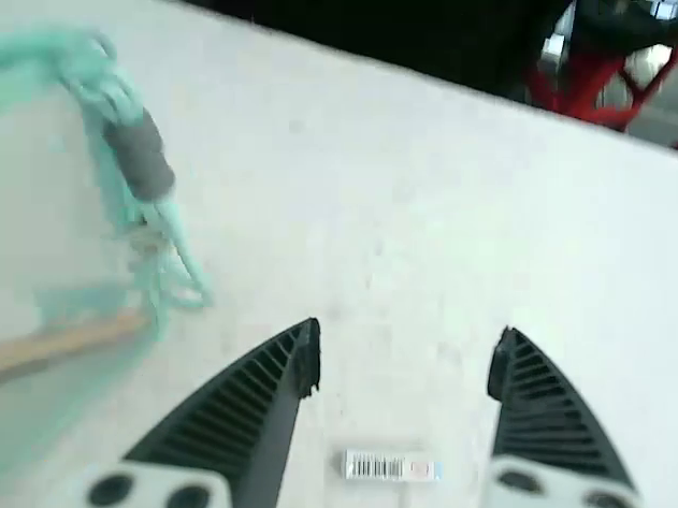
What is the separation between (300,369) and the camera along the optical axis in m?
0.122

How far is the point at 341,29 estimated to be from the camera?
0.658 m

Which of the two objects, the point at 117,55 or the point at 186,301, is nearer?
the point at 186,301

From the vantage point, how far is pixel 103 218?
0.359 metres

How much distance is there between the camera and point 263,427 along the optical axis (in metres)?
0.094

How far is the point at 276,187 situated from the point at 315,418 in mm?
183

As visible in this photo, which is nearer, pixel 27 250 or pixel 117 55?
pixel 27 250

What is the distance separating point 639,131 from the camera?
1583 millimetres

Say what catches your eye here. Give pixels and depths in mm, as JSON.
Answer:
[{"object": "wooden pencil", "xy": [61, 344], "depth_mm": 312}]

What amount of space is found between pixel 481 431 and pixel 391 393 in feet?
0.212

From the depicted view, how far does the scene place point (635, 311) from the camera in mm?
384

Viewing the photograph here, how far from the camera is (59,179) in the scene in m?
0.370

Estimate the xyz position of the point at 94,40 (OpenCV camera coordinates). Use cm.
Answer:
(-22.2, -19.4, 44.9)

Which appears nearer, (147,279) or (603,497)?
(603,497)

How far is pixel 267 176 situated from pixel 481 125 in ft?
0.703

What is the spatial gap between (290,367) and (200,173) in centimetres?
30.7

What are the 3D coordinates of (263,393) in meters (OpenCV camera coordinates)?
(-0.016, 0.030, 0.104)

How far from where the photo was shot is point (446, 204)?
1.343 ft
